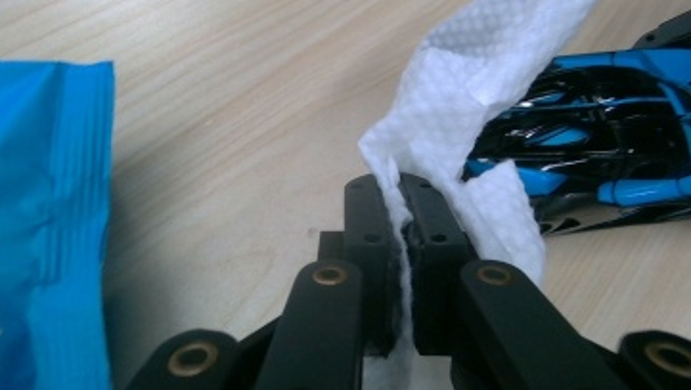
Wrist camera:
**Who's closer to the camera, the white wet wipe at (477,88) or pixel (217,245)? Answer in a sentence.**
In the comparison between the white wet wipe at (477,88) and pixel (217,245), the closer to the camera is the white wet wipe at (477,88).

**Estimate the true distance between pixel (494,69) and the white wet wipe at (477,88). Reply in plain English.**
Straight-line distance, pixel (494,69) to the white wet wipe at (477,88): 0.7 cm.

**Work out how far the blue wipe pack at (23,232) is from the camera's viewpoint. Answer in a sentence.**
The blue wipe pack at (23,232) appears at a camera distance of 9.0 cm.

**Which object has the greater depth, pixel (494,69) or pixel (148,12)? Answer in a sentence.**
Ranking pixel (494,69) and pixel (148,12) by depth, the farther comes out as pixel (148,12).

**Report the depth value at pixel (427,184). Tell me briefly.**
The distance from the camera to pixel (427,184) is 9.0 cm.

